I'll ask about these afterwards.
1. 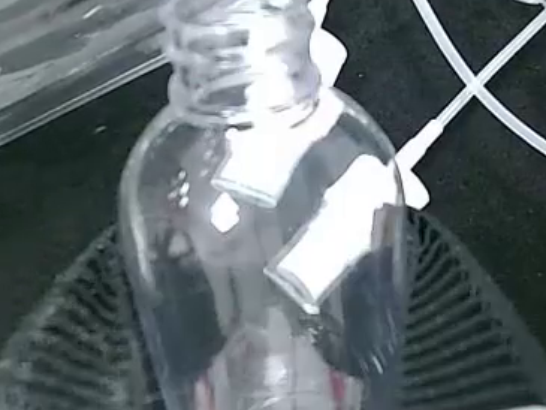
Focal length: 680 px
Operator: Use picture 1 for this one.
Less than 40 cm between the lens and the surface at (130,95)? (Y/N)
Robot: Y
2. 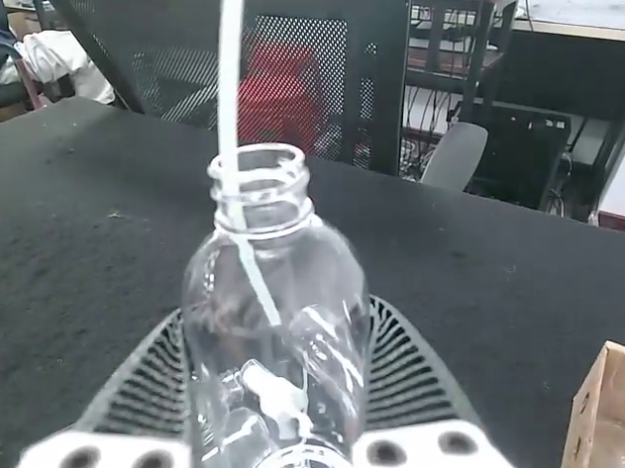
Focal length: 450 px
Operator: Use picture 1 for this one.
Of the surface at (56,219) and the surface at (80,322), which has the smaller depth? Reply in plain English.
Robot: The surface at (80,322) is nearer the lens.
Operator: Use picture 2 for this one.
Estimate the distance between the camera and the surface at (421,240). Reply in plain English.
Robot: I'd say 39.4 cm.
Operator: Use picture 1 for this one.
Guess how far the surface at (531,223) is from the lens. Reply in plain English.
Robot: Looks like 18.9 cm.
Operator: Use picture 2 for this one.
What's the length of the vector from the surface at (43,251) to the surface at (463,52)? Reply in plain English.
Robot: approx 115.6 cm
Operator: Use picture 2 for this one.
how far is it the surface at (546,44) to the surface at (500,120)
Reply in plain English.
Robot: It's about 27.7 cm.
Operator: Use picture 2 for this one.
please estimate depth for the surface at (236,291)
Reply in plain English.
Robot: I'd estimate 10.2 cm.
